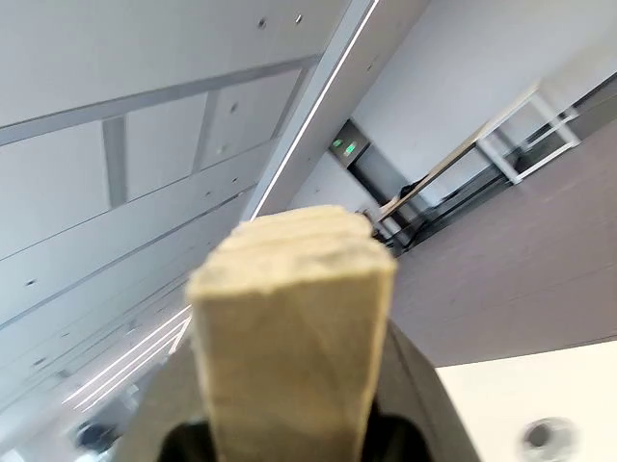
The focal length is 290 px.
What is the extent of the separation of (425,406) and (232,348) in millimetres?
40

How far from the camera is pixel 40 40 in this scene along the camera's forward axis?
43.50 inches

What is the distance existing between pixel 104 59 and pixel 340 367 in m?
1.83

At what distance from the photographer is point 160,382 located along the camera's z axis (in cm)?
6.6

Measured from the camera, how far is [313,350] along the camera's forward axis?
0.172 feet

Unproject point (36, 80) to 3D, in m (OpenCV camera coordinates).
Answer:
(-1.126, -0.717, 1.194)

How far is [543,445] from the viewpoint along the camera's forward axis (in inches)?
12.28

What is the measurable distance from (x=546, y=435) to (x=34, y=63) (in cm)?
185.6

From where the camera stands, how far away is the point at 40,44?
1116 mm

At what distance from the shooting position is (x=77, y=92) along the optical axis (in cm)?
136.0

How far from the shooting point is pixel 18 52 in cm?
107.7

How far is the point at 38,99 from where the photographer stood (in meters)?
1.25

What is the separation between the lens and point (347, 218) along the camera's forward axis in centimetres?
7.6

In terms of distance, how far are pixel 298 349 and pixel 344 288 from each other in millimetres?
14

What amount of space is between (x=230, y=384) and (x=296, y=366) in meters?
0.01

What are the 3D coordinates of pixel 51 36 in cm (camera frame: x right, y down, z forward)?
(-100.2, -85.2, 112.1)

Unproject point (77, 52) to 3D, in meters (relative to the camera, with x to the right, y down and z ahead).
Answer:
(-0.979, -0.857, 1.236)

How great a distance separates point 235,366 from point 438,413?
4.1 centimetres
